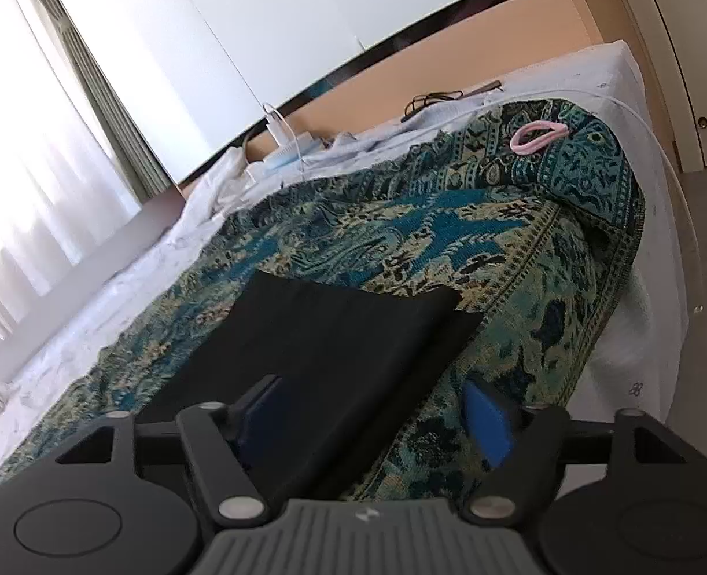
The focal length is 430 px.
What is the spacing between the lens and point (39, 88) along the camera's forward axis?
52.89 inches

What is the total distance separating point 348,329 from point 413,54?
0.626 m

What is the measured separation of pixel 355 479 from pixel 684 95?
4.073 ft

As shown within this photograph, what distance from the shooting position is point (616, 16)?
57.5 centimetres

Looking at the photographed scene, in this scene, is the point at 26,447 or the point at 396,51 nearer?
the point at 26,447

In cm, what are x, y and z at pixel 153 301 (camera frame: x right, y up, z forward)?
(-32.6, -2.3, 65.7)

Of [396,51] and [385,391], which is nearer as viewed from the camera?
[385,391]

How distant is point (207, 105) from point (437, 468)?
4.032ft

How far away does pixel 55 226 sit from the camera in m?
1.440

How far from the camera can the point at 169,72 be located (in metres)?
1.128

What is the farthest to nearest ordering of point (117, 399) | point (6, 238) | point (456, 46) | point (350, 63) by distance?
point (6, 238)
point (350, 63)
point (456, 46)
point (117, 399)

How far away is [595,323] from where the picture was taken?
0.233 meters

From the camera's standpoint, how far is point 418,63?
0.681 m

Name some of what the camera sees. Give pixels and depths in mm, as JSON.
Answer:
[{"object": "pants", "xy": [328, 328], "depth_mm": 242}]

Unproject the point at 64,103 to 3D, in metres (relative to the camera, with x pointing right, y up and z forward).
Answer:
(-1.235, 0.771, 1.423)

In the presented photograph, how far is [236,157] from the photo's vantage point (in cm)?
110.5

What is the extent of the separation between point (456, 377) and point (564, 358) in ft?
0.245

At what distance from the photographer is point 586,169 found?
25.2cm
